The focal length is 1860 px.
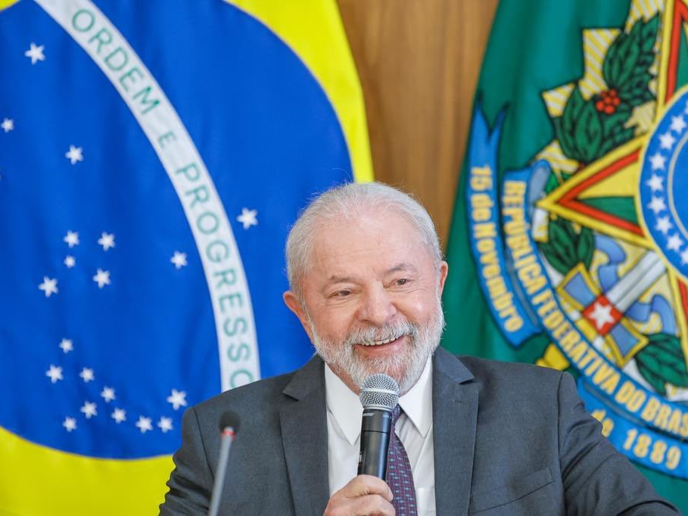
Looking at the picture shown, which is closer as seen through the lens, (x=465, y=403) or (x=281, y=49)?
(x=465, y=403)

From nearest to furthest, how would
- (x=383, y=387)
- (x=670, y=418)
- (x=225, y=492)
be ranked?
(x=383, y=387) < (x=225, y=492) < (x=670, y=418)

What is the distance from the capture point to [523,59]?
6.73m

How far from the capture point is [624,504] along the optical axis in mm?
4202

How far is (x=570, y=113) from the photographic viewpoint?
21.9 ft

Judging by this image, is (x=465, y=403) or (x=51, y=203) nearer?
(x=465, y=403)

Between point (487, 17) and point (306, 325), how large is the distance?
2431mm

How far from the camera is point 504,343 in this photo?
678 centimetres

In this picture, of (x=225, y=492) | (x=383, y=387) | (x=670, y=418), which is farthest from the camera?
(x=670, y=418)

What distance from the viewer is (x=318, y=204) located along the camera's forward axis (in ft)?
16.4

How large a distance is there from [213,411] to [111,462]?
87.8 inches

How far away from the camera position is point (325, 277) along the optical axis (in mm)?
4793

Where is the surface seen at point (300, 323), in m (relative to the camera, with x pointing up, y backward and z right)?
(-0.24, -6.93, -0.16)

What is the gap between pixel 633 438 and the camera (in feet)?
21.4

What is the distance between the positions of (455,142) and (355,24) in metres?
0.63

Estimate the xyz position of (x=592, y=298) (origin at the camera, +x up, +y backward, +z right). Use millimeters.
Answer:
(-144, -6596, 880)

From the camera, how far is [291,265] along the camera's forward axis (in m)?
5.05

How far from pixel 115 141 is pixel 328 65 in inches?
35.2

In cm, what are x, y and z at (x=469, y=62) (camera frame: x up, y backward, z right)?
(75, -714, 48)

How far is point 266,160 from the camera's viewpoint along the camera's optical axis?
7020mm

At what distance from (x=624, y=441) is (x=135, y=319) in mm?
1922

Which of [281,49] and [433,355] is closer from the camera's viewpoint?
[433,355]

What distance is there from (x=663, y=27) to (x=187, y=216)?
1.94 m
